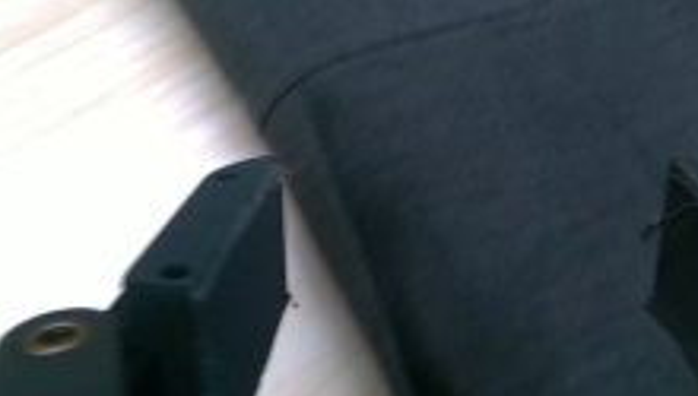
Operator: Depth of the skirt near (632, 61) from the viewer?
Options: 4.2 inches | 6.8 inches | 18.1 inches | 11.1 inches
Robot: 6.8 inches
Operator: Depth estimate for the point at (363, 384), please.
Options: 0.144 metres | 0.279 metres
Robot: 0.144 metres
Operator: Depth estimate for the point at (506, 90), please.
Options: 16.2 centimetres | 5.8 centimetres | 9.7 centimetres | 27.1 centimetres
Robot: 16.2 centimetres
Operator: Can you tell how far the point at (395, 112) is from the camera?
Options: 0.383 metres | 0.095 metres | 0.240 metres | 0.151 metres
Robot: 0.151 metres
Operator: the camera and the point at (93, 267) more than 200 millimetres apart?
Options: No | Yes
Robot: No
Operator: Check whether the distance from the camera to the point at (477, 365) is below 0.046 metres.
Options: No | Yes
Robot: No
